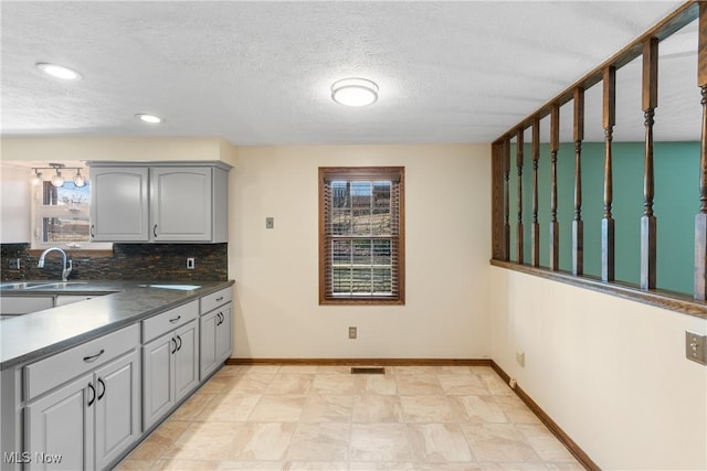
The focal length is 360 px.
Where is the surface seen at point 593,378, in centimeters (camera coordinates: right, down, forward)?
(137, 82, 207)

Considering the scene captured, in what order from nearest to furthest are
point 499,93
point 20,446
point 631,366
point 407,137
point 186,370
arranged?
point 20,446 → point 631,366 → point 499,93 → point 186,370 → point 407,137

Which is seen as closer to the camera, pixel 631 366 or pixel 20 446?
pixel 20 446

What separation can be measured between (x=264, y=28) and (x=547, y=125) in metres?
2.57

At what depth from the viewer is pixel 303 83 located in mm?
2201

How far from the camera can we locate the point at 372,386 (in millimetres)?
3264

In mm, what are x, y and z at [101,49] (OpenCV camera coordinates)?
(-1238, -916, 1785)

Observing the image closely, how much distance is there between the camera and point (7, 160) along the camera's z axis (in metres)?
3.45

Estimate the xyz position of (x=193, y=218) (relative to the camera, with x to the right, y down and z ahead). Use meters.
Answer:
(-1.53, -0.16, 3.49)

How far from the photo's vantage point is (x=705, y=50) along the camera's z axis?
4.61 ft

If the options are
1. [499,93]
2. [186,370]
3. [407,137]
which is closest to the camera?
[499,93]

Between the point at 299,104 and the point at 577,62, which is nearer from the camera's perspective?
the point at 577,62

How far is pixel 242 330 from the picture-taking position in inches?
151

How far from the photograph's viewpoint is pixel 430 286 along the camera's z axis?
12.5ft

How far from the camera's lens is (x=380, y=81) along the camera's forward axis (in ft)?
7.08

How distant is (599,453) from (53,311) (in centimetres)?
332

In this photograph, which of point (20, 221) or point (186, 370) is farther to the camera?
point (20, 221)

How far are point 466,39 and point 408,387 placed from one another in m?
2.75

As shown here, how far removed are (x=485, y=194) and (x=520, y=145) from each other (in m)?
0.71

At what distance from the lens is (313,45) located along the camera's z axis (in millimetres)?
1753

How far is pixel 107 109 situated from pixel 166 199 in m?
1.01

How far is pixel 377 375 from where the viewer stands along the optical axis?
352 centimetres

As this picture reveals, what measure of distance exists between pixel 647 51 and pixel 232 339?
154 inches
